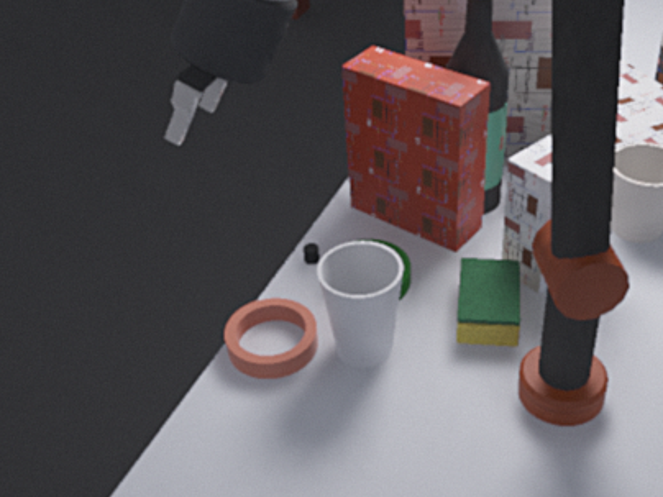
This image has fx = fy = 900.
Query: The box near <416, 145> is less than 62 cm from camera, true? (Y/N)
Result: N
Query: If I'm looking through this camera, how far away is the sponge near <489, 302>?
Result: From the viewpoint of this photo, the sponge near <489, 302> is 95.6 cm away.
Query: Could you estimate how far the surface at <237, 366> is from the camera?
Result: Looking through the camera, the surface at <237, 366> is about 95.4 cm away.
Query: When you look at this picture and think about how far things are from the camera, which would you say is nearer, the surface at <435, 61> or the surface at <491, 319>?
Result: Between the surface at <435, 61> and the surface at <491, 319>, the one closer to the camera is the surface at <491, 319>.
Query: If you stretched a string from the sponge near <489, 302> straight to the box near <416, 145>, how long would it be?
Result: As the crow flies, the sponge near <489, 302> to the box near <416, 145> is 20.3 cm.
